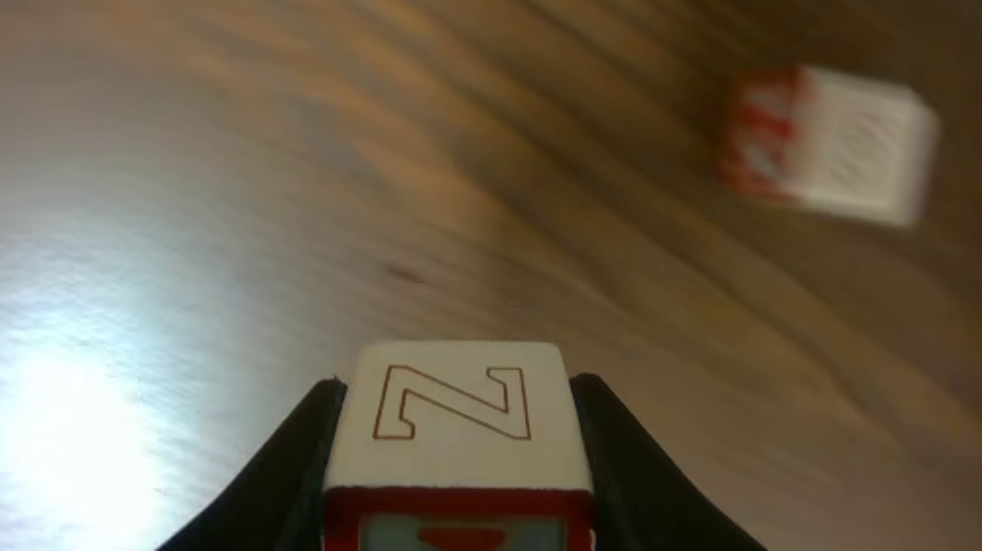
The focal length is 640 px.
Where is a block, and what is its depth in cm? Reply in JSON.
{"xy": [459, 475], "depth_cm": 7.0}
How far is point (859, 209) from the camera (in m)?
0.153
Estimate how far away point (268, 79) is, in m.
0.163
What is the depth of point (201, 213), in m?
0.163
